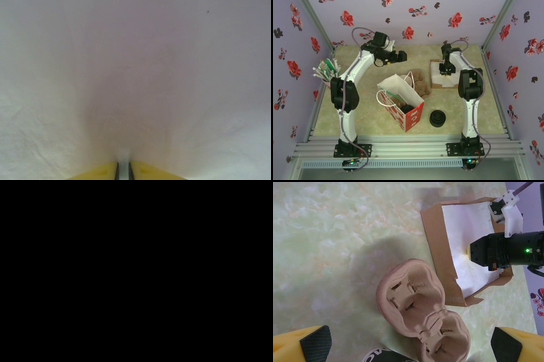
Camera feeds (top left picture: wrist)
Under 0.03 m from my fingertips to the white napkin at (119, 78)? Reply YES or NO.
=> NO
